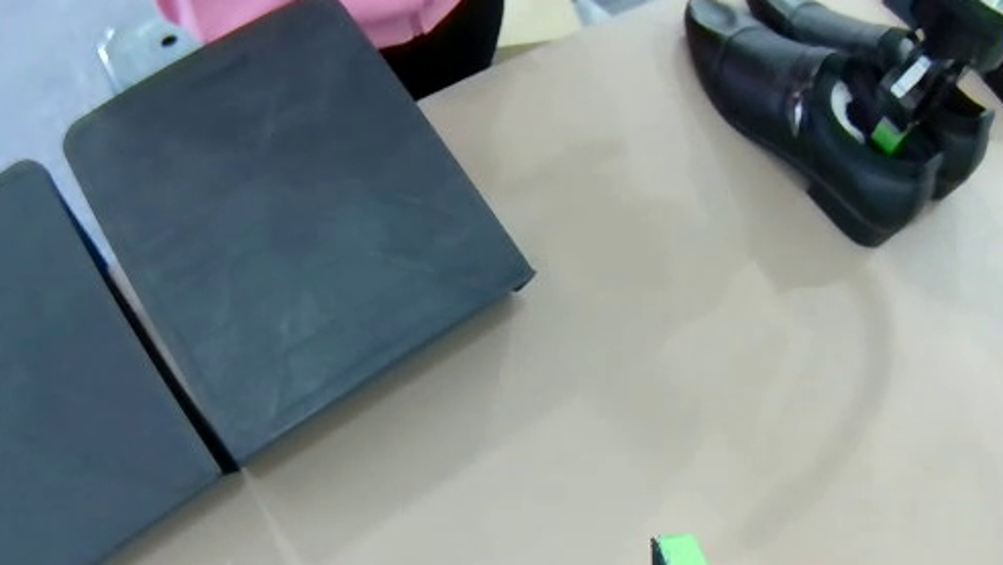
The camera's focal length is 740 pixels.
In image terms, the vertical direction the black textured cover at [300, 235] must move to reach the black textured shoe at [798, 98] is up.
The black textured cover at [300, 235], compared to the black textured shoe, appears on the left side in the image.
